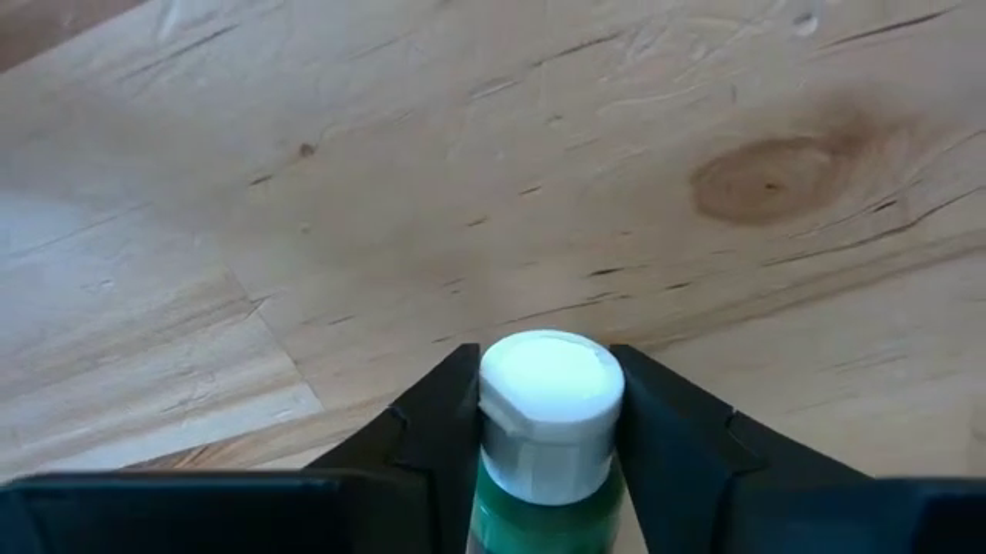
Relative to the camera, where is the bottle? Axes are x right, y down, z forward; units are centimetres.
(0.9, 3.5, 8.7)
